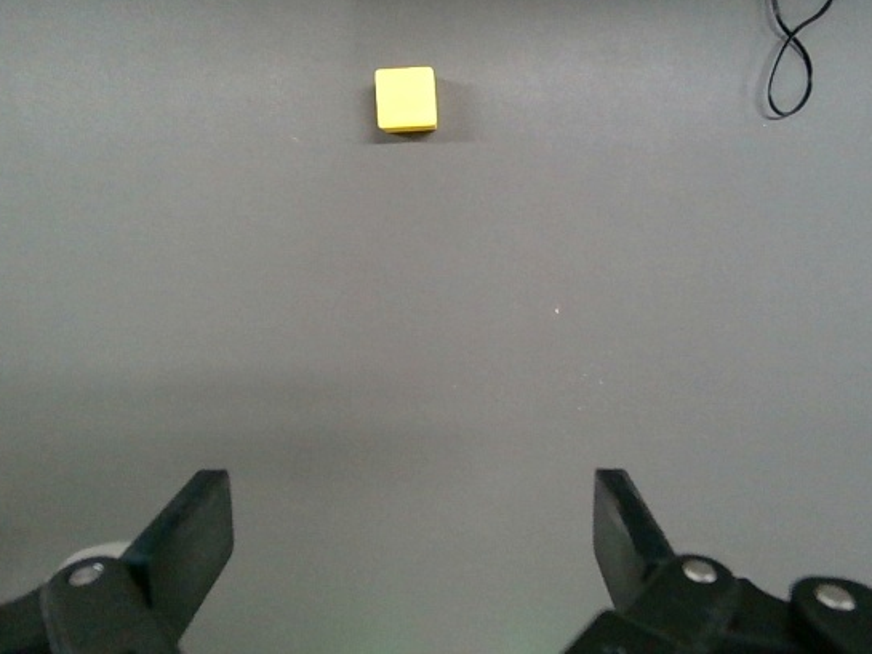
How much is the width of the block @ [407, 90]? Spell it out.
two inches
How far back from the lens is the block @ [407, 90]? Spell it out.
twenty-one inches
